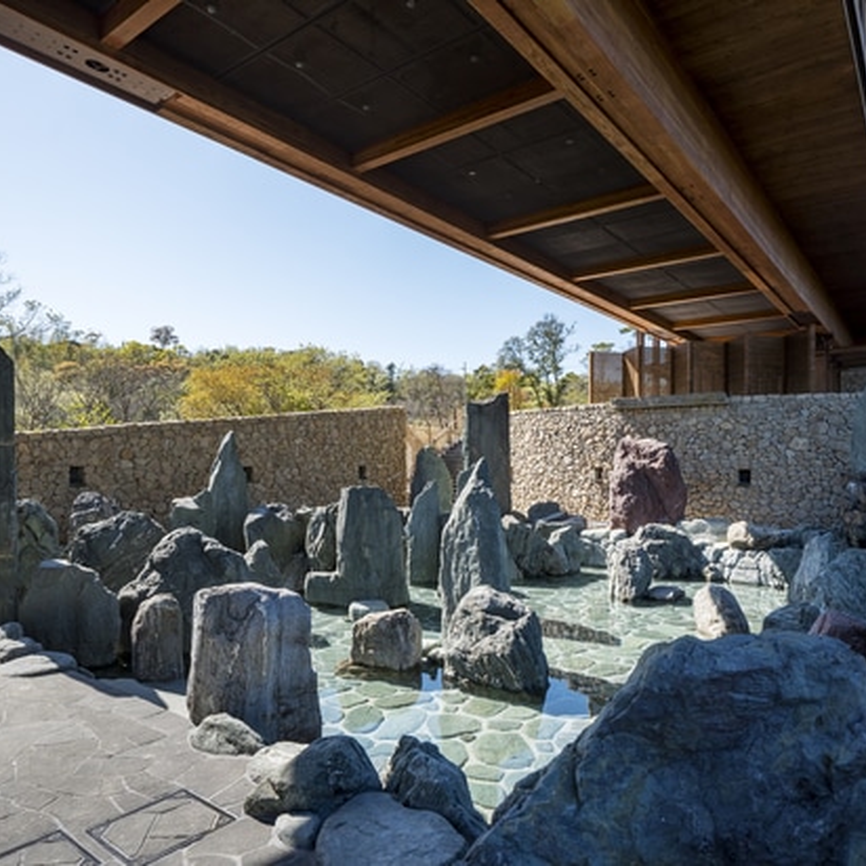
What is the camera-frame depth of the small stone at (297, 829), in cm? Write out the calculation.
Edges: (272, 829), (320, 829)
Physical span parallel to the image plane ≈ 21.7 cm
Span in the image = 320 - 272 = 48 px
Focal length ≈ 610 px
Depth = focal length * physical span / span in the image = 610 * 21.7 / 48 = 275.8 cm
